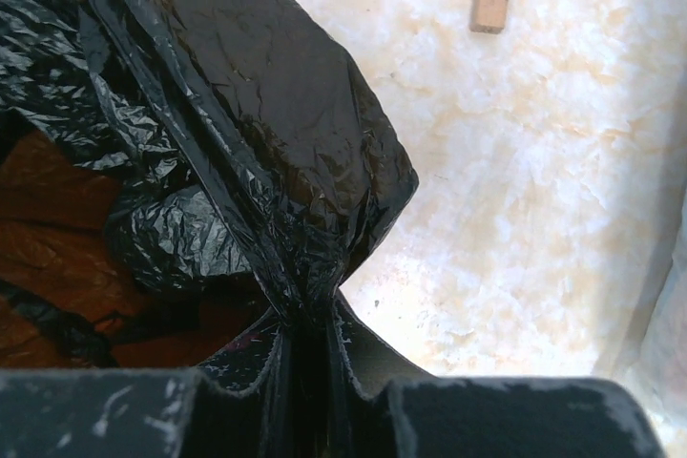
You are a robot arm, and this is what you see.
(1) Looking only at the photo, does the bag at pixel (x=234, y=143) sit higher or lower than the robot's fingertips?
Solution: higher
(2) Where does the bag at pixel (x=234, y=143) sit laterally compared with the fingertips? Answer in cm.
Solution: left: 1.9cm
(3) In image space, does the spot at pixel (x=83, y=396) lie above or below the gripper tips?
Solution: below
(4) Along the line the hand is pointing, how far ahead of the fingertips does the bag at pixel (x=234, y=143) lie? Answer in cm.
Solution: 0.8cm
